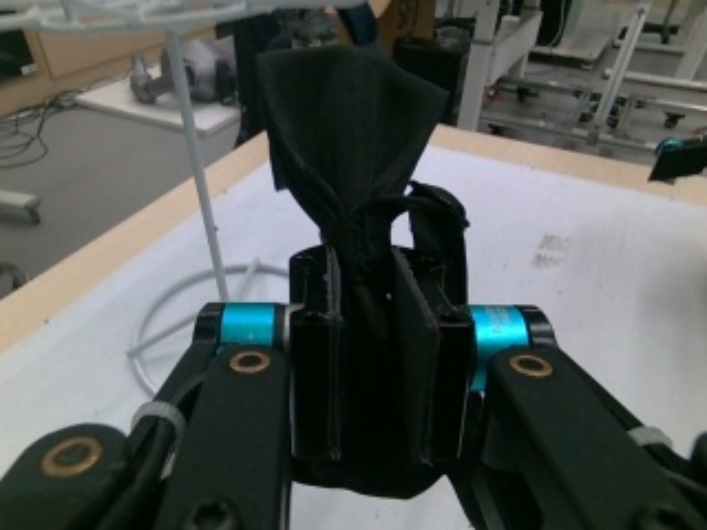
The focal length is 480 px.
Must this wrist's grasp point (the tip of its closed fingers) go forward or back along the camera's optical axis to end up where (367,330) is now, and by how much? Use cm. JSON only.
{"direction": "back", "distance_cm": 2.8}

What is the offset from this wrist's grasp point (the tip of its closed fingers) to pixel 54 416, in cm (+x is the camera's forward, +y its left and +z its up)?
(14.8, 17.3, -8.0)

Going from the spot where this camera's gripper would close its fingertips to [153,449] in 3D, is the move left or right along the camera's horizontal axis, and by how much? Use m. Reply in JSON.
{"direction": "left", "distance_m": 0.026}

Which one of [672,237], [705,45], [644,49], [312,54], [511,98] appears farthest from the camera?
[644,49]

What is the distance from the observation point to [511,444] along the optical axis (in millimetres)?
64

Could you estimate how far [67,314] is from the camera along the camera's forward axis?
0.324 meters

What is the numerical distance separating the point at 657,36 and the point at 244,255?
162.59 inches

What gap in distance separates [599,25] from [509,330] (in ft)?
13.582

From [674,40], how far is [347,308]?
421.8 cm

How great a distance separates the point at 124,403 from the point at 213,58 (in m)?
2.291

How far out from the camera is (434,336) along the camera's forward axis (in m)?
0.073

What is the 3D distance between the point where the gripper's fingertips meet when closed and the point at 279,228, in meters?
0.312

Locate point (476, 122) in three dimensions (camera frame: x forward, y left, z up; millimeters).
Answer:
(2060, -511, 600)

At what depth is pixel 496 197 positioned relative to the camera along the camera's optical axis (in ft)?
1.542

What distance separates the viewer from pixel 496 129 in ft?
6.953

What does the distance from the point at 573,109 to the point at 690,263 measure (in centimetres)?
225.7

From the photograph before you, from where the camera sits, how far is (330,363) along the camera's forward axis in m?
0.078

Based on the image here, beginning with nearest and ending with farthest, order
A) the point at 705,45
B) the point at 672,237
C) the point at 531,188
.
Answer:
1. the point at 672,237
2. the point at 531,188
3. the point at 705,45

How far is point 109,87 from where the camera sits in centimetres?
245.9

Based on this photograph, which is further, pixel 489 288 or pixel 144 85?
pixel 144 85

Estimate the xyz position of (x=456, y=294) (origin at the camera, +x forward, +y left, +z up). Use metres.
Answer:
(0.100, -0.021, -0.006)

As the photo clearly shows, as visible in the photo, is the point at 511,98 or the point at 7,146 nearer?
the point at 7,146

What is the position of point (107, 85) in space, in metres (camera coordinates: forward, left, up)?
(2.479, 1.329, 0.973)

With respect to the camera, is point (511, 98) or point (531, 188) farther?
point (511, 98)

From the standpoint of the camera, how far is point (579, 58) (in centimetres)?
293.0

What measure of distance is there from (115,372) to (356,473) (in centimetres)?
25.7

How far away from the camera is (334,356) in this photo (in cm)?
7.7
